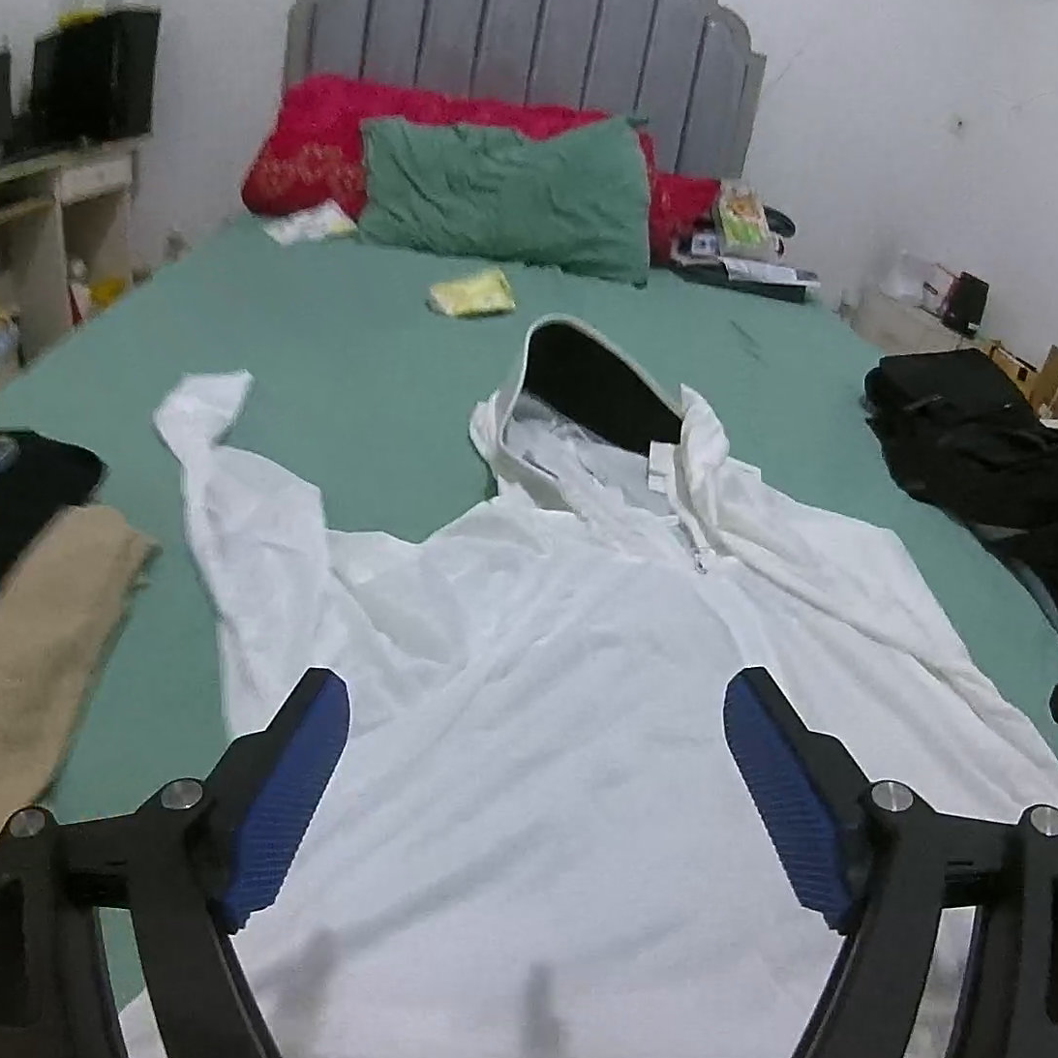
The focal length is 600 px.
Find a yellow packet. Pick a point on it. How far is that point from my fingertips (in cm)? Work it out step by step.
Where the fingertips would meet: at (534, 669), depth ≈ 13.1 cm
Yellow packet: at (487, 292), depth ≈ 81.1 cm
Forward = object depth − fingertip depth = 81.1 − 13.1 = 68.0 cm
Right of the fingertips ≈ -6.8 cm
Down from the fingertips ≈ -34.8 cm
Straight-line distance = √(forward² + right² + down²) = √(68.0² + (-6.8)² + (-34.8)²) = 76.7 cm
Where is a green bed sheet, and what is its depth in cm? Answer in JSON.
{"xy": [369, 384], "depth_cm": 59.2}
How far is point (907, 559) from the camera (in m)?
0.47
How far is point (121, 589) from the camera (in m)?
0.30
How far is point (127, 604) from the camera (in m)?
0.31
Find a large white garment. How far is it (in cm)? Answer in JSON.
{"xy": [535, 891], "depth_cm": 22.5}
